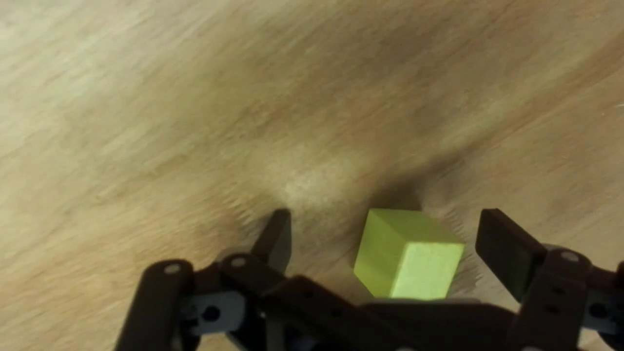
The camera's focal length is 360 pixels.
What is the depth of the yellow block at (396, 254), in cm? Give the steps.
Real size ≈ 4.2 cm
Endpoints: (360, 245), (456, 269)
Apparent size = √((456 − 360)² + (269 − 245)²) = 99 px
Depth = focal length × real size / apparent size = 360 × 4.2 / 99 = 15.3 cm
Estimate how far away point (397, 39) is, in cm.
13.6
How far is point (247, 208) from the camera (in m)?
0.149
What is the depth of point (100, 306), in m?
0.150
